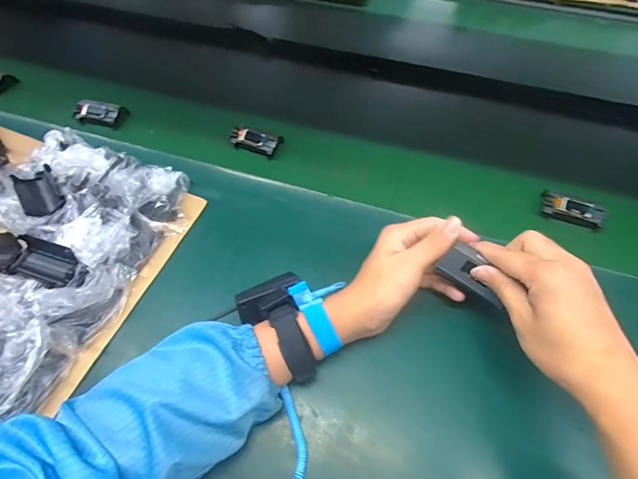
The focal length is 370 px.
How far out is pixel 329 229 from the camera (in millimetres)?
467

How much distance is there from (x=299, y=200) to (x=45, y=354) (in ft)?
1.051

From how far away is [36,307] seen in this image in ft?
1.283

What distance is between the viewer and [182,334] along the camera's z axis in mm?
338

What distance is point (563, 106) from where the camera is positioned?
913 millimetres

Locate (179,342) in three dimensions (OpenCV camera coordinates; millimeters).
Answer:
(-127, 94, 335)

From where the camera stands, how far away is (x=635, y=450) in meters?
0.238

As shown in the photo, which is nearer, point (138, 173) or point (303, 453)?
point (303, 453)

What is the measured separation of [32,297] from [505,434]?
51.5 cm

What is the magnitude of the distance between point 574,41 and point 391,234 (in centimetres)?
79.0

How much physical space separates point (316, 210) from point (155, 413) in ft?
0.935

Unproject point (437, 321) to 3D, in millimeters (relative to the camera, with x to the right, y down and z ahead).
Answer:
(130, 91, 405)

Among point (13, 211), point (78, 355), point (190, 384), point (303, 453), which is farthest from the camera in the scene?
point (13, 211)

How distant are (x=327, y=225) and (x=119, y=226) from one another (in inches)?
9.59

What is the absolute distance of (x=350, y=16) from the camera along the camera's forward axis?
88.0cm

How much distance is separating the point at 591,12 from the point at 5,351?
112.4 centimetres

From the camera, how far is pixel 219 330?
32.8 centimetres

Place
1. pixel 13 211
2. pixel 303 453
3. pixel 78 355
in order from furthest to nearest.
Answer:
pixel 13 211 → pixel 78 355 → pixel 303 453

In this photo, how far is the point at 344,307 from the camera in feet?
1.139

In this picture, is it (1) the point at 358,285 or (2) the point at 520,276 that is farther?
(1) the point at 358,285

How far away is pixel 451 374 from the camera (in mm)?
387

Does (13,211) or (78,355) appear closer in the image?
(78,355)

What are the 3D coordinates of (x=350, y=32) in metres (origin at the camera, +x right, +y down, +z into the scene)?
(0.078, -0.511, 0.910)
